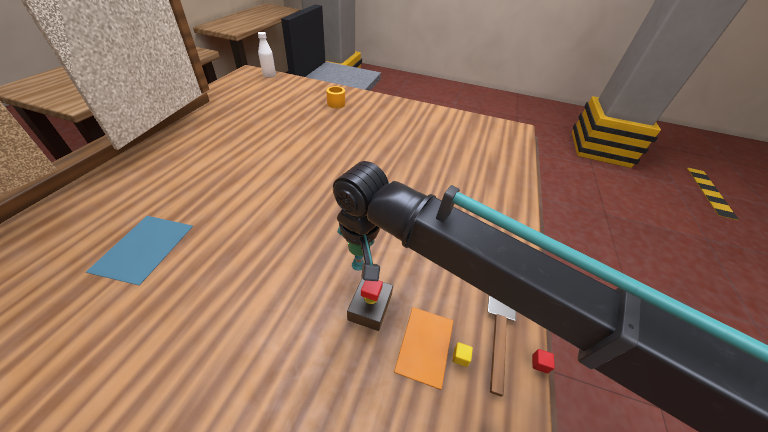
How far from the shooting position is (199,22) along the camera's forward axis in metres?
2.209

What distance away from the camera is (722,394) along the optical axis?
0.926ft

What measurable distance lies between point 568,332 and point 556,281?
6.1cm

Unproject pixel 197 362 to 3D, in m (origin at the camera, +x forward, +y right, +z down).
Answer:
(0.561, -0.337, 0.265)

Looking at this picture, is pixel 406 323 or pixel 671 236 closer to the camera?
pixel 406 323

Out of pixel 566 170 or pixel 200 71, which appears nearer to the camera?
pixel 200 71

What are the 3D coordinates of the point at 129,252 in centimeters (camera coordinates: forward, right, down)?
(71.2, -58.4, 8.4)

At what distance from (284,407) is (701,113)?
433.2 cm

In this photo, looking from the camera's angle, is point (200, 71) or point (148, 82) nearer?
point (148, 82)

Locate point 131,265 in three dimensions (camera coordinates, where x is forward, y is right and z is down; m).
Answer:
(0.689, -0.561, 0.110)

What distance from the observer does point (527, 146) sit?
1.178 meters

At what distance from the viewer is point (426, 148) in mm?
1118

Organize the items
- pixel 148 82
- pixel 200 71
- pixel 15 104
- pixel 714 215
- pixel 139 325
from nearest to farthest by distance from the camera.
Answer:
pixel 139 325
pixel 148 82
pixel 200 71
pixel 15 104
pixel 714 215

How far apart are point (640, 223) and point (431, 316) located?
2.121 meters

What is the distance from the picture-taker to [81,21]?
0.722m

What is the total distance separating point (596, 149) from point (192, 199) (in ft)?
9.228

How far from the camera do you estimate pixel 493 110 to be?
10.089 feet

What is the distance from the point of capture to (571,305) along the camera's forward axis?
0.334 m

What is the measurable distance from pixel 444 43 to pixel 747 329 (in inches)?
126.53

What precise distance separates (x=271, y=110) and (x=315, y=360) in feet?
3.286

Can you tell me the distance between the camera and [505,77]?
3357mm

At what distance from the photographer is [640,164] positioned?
2561 mm

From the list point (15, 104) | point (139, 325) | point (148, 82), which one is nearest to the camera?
point (139, 325)
